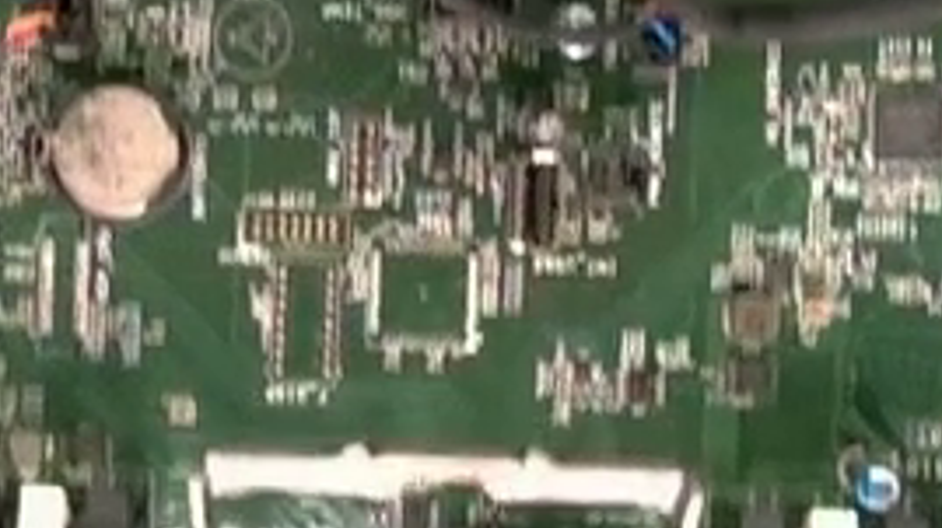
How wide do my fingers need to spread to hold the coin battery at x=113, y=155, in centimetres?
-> 2.0 cm
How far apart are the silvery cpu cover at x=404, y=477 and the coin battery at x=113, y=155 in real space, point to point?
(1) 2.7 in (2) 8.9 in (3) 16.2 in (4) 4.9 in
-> (1)
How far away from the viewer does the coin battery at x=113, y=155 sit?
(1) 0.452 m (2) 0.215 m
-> (2)
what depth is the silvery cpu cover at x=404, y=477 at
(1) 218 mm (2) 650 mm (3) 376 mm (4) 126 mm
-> (1)
